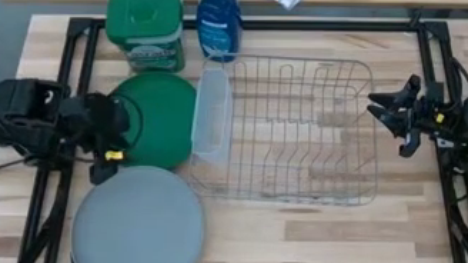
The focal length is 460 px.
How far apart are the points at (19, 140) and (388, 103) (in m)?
0.736
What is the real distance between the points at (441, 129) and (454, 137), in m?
0.031
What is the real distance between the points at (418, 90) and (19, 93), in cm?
73.1
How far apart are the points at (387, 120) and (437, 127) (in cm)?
9.2
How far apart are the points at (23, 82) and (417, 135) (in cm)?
67.7
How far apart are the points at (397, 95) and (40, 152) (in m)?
0.717
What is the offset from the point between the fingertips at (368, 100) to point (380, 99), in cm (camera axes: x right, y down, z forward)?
2.5, -0.3, 1.0
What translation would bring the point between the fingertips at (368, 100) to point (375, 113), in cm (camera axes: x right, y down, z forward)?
1.0, 2.5, -1.5
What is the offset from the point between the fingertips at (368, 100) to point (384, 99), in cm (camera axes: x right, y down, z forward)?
3.3, -0.3, 0.9
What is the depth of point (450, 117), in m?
0.859
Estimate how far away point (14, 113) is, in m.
0.716
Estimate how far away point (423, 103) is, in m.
0.872
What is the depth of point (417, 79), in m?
0.912
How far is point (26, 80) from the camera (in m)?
0.739
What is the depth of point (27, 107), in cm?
72.4
